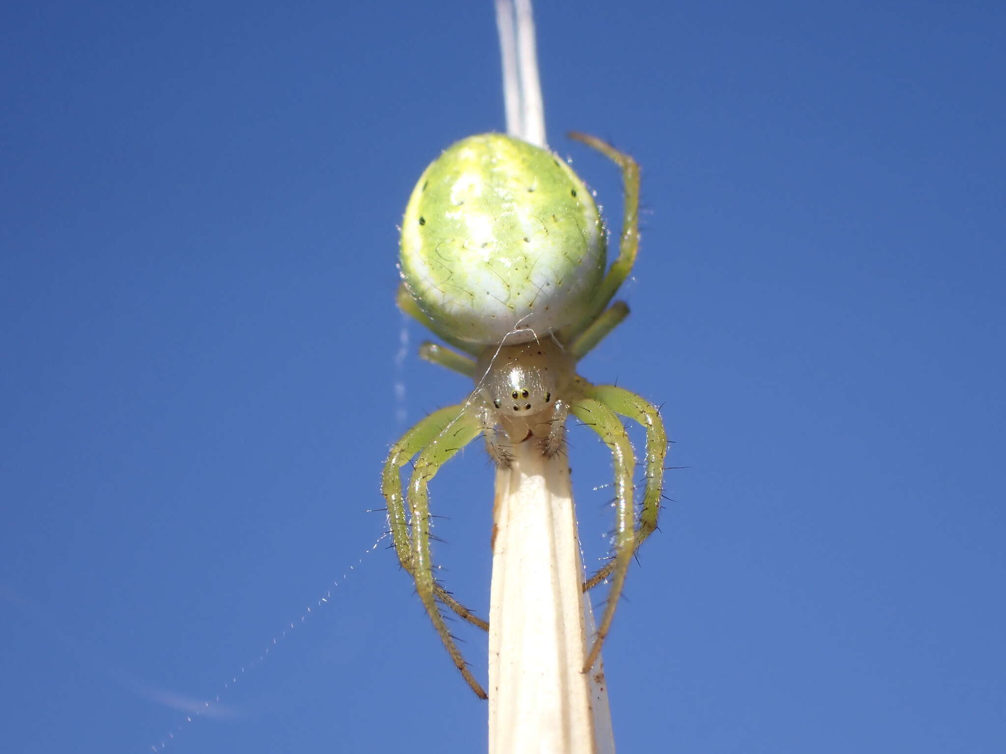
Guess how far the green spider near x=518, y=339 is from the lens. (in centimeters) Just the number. 4.0
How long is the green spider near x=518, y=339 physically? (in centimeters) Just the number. 1.2
